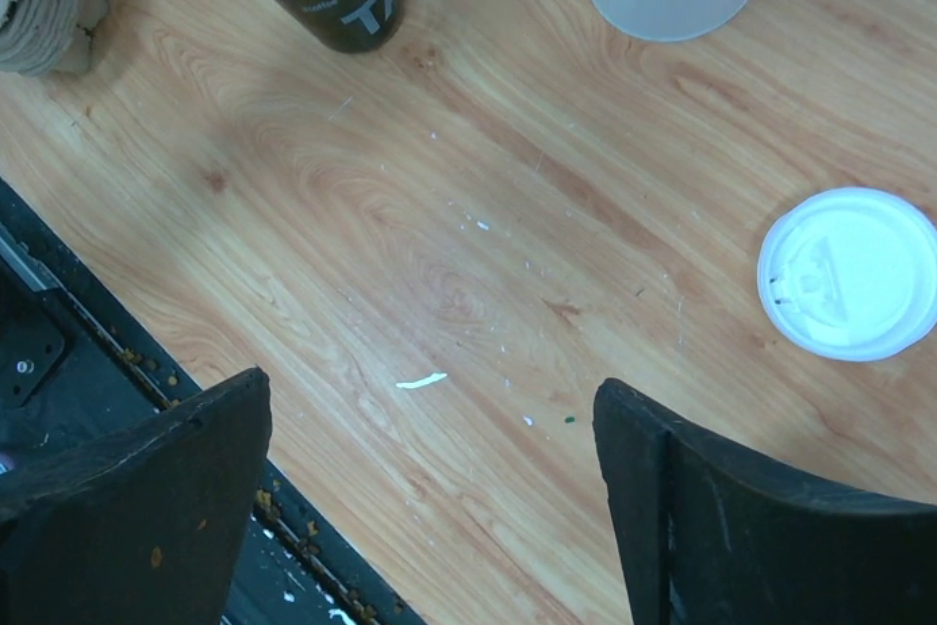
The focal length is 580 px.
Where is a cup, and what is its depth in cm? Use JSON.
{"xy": [684, 26], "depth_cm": 34.3}
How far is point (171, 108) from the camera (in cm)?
43.1
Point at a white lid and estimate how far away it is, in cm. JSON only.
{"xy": [855, 271], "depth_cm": 31.1}
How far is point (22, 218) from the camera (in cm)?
45.9
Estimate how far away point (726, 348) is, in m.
0.336
